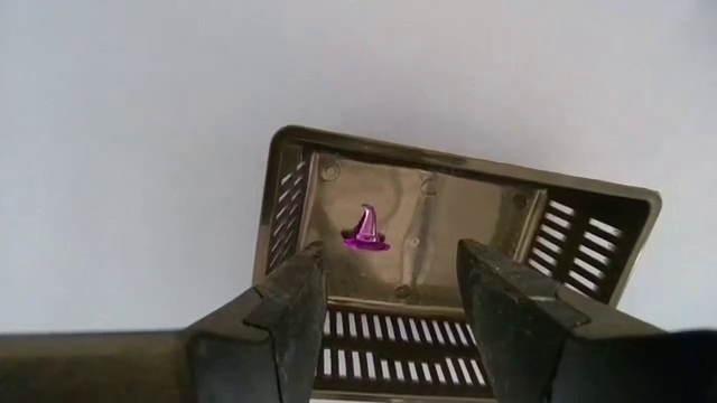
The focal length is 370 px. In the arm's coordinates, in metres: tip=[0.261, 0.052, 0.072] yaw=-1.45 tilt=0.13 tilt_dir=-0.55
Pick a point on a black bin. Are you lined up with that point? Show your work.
Black bin: at (448, 241)
Where the gripper would land: (367, 201)
Error right in the image ≈ 0.045 m
Error up in the image ≈ -0.023 m
Image right, in the arm's axes = (cos(yaw), sin(yaw)) = (cos(-1.45), sin(-1.45)) = (0.121, -0.993)
Image up, in the arm's axes = (-sin(yaw), cos(yaw)) = (0.993, 0.121)
Move = error right × image right + error up × image up = 0.045 × (0.121, -0.993) + (-0.023) × (0.993, 0.121) = (-0.017, -0.047) m
New position = tip + move = (0.261, 0.052) + (-0.017, -0.047) = (0.244, 0.005) m
Length of the move = √((-0.017)² + (-0.047)²) = 0.050 m
Lined up (within 0.02 m)? 0.050 ≥ 0.02, so no
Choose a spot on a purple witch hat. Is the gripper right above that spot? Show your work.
Purple witch hat: at (364, 231)
Where the gripper would land: (367, 201)
Error right in the image ≈ -0.001 m
Error up in the image ≈ -0.015 m
Image right, in the arm's axes = (cos(yaw), sin(yaw)) = (cos(-1.45), sin(-1.45)) = (0.121, -0.993)
Image up, in the arm's axes = (-sin(yaw), cos(yaw)) = (0.993, 0.121)
Move = error right × image right + error up × image up = -0.001 × (0.121, -0.993) + (-0.015) × (0.993, 0.121) = (-0.015, -0.001) m
New position = tip + move = (0.261, 0.052) + (-0.015, -0.001) = (0.246, 0.051) m
Length of the move = √((-0.015)² + (-0.001)²) = 0.015 m
Lined up (within 0.02 m)? 0.015 < 0.02, so yes
